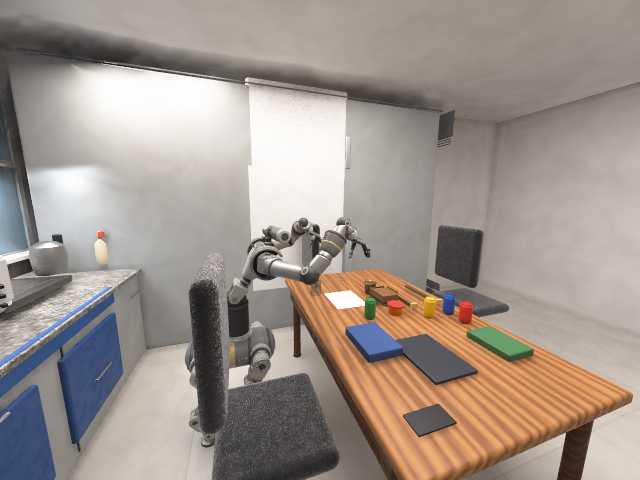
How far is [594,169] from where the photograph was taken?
293.0 cm

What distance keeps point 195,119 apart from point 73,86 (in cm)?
86.1

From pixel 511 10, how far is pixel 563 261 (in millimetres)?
3118

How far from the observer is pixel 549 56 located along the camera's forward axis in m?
2.135

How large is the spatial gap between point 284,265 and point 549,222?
3.974 metres

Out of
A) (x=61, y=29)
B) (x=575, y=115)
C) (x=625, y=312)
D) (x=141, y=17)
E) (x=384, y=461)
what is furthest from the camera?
(x=575, y=115)

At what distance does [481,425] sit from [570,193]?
12.412 feet

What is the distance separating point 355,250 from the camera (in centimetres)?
292.2

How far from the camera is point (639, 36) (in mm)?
1869

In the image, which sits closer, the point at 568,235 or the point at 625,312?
the point at 625,312

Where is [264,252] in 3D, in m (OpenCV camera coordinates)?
(-0.323, 0.073, 1.432)

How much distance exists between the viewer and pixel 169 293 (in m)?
2.359

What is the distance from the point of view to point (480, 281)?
4.393 meters

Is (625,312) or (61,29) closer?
(61,29)

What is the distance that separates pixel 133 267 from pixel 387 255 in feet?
8.775

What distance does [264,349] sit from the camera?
1521 mm

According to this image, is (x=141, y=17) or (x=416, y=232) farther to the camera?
(x=416, y=232)

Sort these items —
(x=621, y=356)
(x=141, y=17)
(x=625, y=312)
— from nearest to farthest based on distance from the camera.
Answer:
(x=141, y=17)
(x=621, y=356)
(x=625, y=312)

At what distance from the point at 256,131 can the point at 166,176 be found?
917mm

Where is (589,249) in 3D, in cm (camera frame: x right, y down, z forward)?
(329.4, 11.6, 300.5)

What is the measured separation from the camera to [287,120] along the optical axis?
2.451 metres

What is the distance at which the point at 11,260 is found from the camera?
1.900 meters

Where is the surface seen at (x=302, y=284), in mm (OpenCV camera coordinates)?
(-147, 373, 2059)
